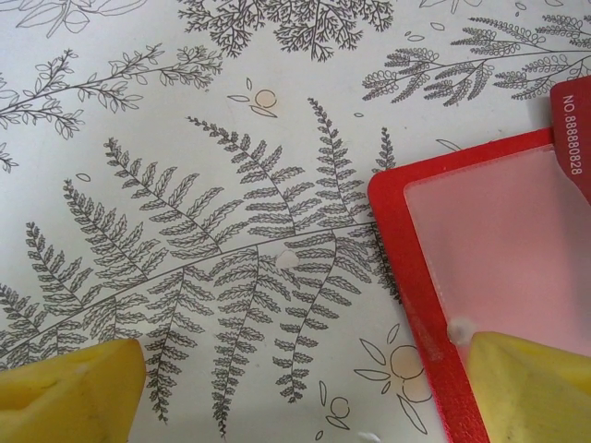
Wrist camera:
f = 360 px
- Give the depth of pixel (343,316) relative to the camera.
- Around 11.3 cm
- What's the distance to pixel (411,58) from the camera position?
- Around 13.3 cm
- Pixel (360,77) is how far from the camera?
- Around 13.1 cm
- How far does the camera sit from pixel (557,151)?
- Around 12.1 cm
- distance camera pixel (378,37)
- Around 13.5 cm
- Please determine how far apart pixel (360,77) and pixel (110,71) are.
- Around 9.1 cm
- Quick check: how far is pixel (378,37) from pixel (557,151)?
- Around 7.5 cm
